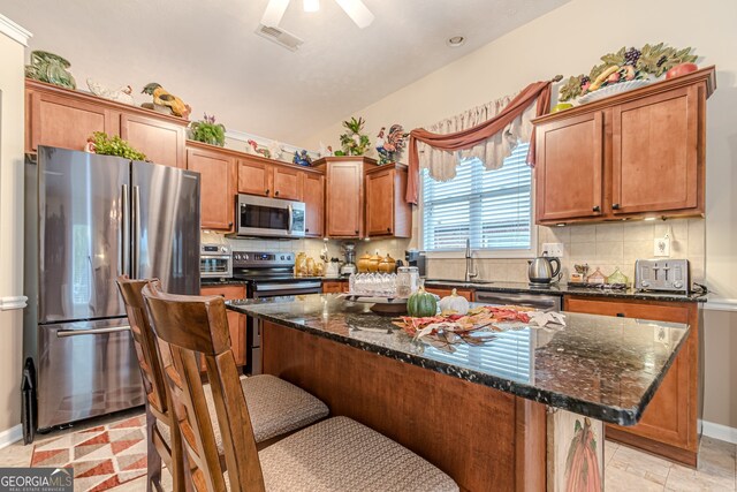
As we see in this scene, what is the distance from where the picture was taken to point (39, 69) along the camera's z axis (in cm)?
251

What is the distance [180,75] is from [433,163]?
9.05 ft

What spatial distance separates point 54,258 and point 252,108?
2.89m

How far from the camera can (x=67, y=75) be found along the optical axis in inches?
103

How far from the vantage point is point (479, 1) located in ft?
9.25

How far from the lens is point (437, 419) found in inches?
38.0

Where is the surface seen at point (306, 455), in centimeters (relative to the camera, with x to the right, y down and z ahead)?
(-16, 53, 89)

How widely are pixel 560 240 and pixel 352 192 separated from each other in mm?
2305

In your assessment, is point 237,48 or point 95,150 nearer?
point 95,150

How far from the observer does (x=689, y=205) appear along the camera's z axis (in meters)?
2.08

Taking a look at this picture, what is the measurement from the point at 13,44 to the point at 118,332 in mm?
1928

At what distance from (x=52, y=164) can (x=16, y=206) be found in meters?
0.36

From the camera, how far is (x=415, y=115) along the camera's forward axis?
4.12 m

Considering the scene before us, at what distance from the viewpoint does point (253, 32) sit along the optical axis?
3.04 metres

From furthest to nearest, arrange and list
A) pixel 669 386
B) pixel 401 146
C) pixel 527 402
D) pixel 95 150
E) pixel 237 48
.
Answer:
1. pixel 401 146
2. pixel 237 48
3. pixel 95 150
4. pixel 669 386
5. pixel 527 402

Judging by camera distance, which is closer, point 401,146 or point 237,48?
point 237,48

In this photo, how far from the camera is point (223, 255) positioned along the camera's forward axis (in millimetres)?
3418

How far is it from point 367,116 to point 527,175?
91.5 inches

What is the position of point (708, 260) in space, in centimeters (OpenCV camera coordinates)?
(221, 10, 229)

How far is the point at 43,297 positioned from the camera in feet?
7.12

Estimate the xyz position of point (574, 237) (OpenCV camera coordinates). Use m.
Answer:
(1.67, -0.07, 2.87)

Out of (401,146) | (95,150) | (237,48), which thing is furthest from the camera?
(401,146)

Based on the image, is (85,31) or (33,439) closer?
(33,439)
